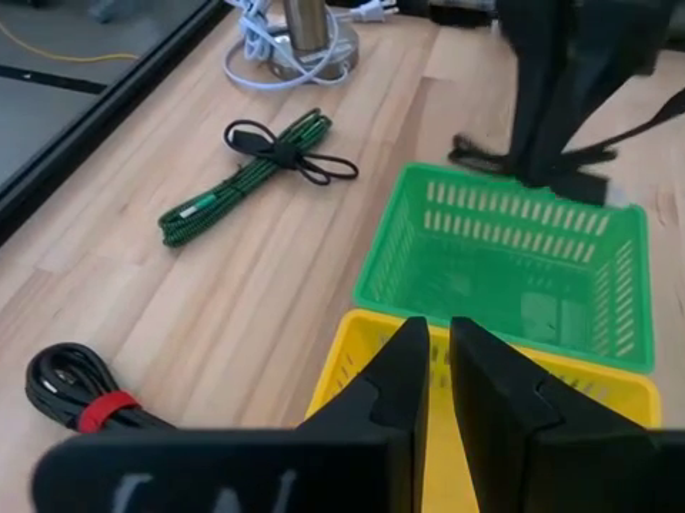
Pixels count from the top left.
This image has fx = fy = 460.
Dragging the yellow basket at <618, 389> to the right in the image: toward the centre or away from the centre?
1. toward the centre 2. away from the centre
2

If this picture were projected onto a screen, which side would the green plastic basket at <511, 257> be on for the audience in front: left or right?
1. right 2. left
1

